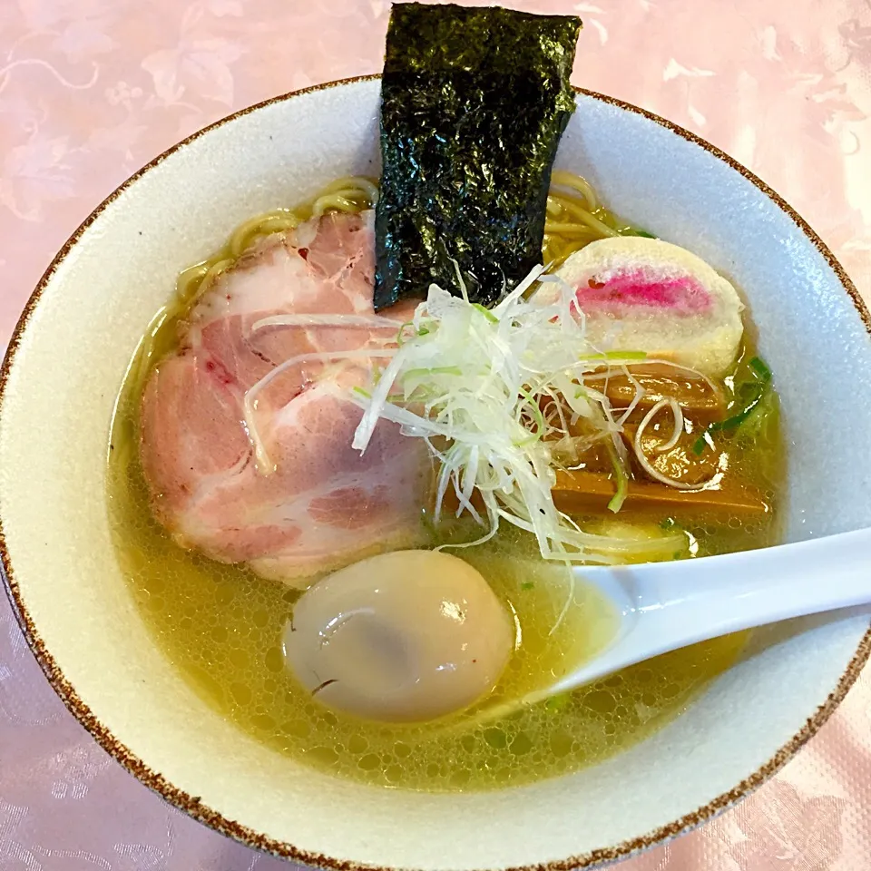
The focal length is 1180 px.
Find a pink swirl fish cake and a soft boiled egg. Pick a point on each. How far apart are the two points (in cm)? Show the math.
Pink swirl fish cake: at (656, 303), depth ≈ 29.2 cm
Soft boiled egg: at (400, 637), depth ≈ 24.9 cm
Gap in the image plane ≈ 9.8 cm
Depth gap = 29.2 − 24.9 = 4.3 cm
Total distance = √(gap in the image plane² + depth gap²) = √(9.8² + 4.3²) = 10.7 cm
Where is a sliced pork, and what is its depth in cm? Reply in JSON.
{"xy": [285, 414], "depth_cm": 28.3}
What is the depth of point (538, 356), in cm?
26.8
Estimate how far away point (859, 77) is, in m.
0.35
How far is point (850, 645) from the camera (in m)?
0.23
